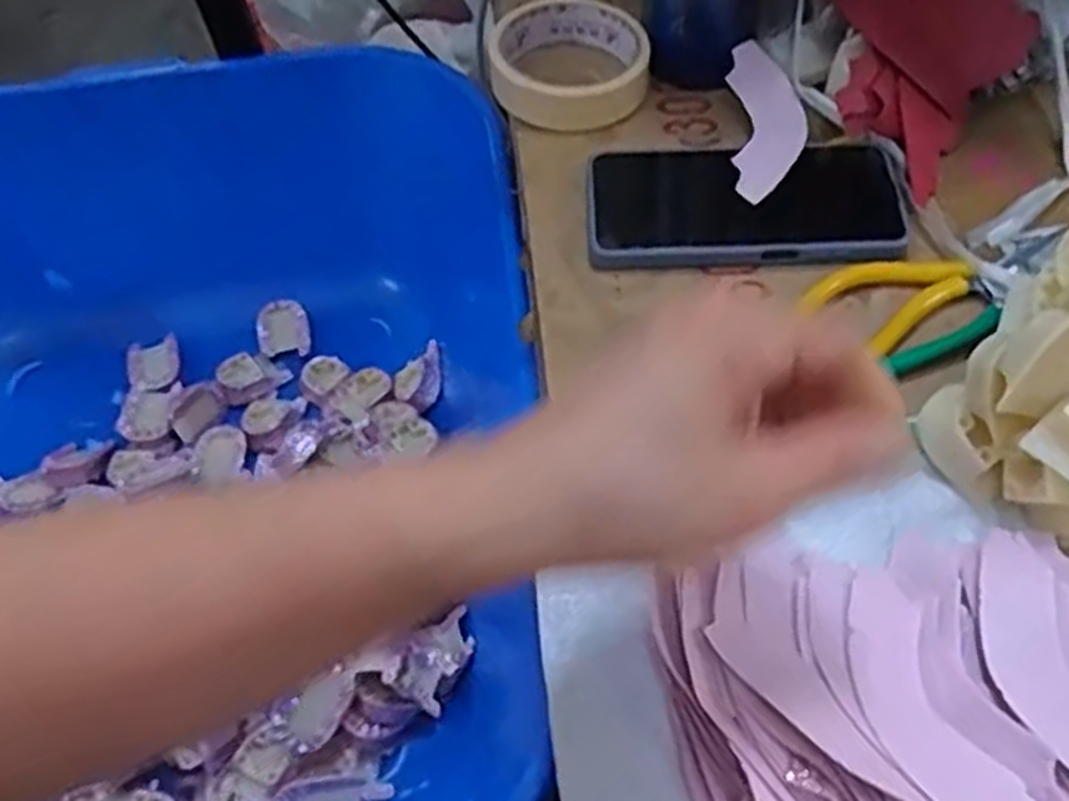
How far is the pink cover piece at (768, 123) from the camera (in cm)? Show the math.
Endpoints: (747, 40), (759, 203)
Physical size ≈ 9.0 cm
Apparent size = sqrt((759 - 747)^2 + (203 - 40)^2) = 163 px
Focal length ≈ 960 px
Distance from the camera = focal length * physical size / apparent size = 960 * 9.0 / 163 = 53.0 cm
